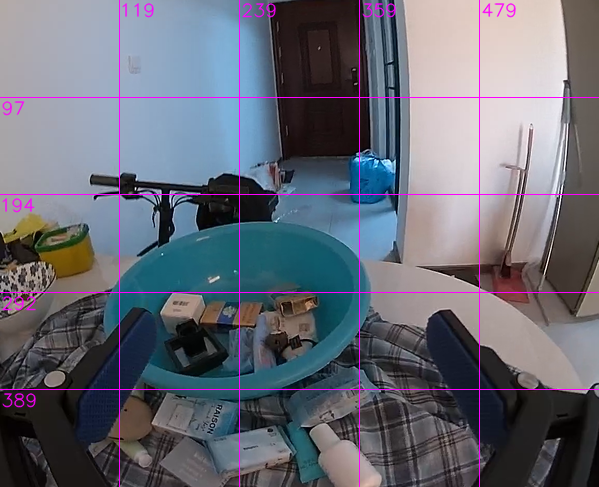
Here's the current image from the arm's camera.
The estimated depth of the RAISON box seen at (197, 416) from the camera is 30.3 cm.
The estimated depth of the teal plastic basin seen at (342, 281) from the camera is 42.5 cm.
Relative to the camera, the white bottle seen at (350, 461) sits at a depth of 23.7 cm.
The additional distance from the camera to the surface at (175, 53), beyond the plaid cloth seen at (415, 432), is 125.2 cm.
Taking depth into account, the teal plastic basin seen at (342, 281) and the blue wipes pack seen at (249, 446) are 24.2 cm apart.
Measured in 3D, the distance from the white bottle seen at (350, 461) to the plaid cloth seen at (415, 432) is 8.4 cm.
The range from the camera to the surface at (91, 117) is 99.5 cm.
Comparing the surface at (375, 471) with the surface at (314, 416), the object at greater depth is the surface at (314, 416).
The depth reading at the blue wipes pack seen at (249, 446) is 26.5 cm.
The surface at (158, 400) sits 34.2 cm from the camera.
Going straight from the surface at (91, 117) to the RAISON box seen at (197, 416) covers 120.5 cm.
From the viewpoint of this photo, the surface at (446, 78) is 124.6 cm away.
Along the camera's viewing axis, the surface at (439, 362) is 9.4 cm out.
